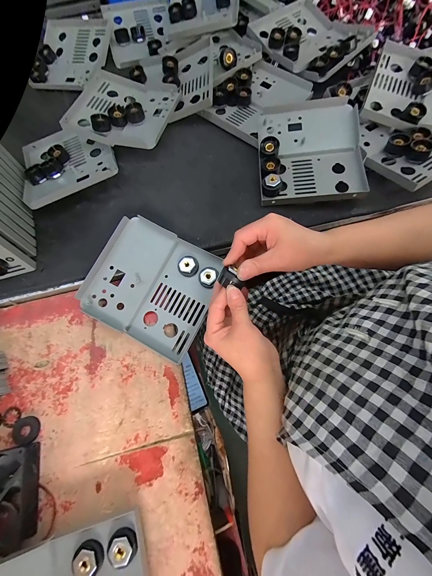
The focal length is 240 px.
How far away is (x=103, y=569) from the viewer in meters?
0.244

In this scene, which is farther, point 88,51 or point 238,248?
point 88,51

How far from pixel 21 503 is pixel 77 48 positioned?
843 mm

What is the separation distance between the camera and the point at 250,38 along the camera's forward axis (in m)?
0.498

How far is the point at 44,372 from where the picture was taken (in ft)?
1.074

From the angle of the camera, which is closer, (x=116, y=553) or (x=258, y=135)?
(x=116, y=553)

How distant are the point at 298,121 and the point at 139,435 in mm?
533

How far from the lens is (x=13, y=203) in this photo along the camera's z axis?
369 millimetres

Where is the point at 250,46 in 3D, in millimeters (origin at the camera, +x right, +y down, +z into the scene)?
(69, -487, 482)

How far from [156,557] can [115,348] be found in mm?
235

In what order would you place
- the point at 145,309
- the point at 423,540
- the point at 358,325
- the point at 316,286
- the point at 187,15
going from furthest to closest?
the point at 187,15 > the point at 316,286 > the point at 145,309 > the point at 358,325 > the point at 423,540

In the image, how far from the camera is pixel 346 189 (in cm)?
37.3

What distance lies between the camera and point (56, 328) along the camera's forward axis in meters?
0.348

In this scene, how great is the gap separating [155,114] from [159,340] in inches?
16.05

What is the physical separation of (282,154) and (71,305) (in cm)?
41.9

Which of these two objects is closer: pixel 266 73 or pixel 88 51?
pixel 266 73

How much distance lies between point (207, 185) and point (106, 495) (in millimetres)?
448

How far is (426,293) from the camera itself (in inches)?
7.85

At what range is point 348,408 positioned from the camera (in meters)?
0.181

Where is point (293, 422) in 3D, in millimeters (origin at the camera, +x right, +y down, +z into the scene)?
(66, 115, 205)

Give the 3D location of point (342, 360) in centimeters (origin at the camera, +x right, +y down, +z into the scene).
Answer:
(11.6, 6.7, 21.9)

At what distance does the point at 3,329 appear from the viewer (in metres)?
0.349

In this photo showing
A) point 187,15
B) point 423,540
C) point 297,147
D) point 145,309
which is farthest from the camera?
point 187,15
